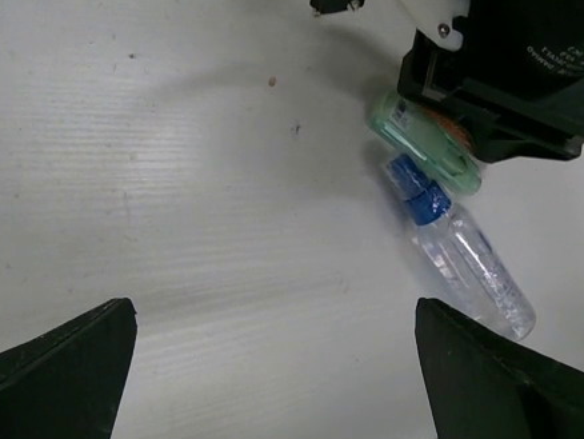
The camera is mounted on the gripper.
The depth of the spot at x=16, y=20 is 0.220 meters.
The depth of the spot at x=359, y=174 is 0.292 meters.
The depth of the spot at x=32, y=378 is 0.091 meters.
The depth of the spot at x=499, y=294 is 0.289 meters.
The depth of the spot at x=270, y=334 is 0.255 meters.
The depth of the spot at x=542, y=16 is 0.204 meters.
